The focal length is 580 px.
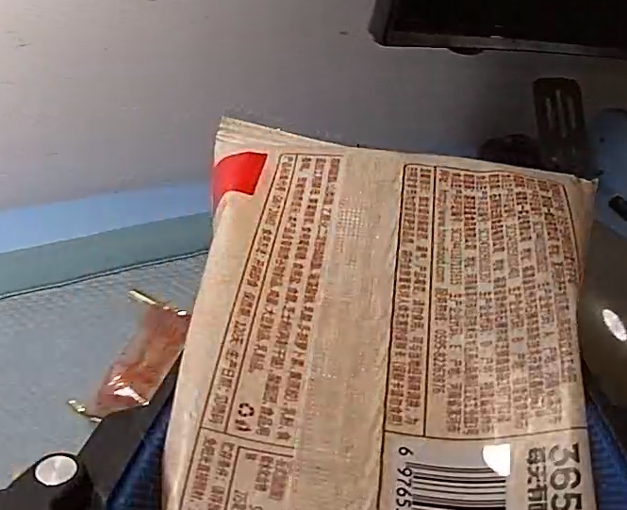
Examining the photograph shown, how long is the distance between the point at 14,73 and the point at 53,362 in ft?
0.55

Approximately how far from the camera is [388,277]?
114 millimetres

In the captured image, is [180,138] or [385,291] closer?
[385,291]

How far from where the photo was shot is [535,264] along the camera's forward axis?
113 mm

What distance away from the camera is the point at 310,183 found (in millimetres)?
130

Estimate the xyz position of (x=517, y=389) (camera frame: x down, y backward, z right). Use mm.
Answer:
(24, -96, 35)

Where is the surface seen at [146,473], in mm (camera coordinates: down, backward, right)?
(35, -85, -27)

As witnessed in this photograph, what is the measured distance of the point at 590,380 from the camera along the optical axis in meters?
0.10

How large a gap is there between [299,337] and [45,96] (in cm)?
29.0

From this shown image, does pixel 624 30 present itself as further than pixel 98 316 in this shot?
Yes

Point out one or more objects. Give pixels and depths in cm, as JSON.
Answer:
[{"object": "beige bread pack", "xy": [394, 417], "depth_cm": 9.6}]

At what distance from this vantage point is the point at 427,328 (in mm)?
106

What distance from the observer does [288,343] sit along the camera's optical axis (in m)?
0.10

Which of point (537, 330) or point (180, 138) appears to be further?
point (180, 138)

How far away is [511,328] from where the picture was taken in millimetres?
104

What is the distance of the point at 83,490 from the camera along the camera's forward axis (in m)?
0.07

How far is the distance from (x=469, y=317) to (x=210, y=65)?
0.30m

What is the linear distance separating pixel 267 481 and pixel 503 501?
3.8 centimetres
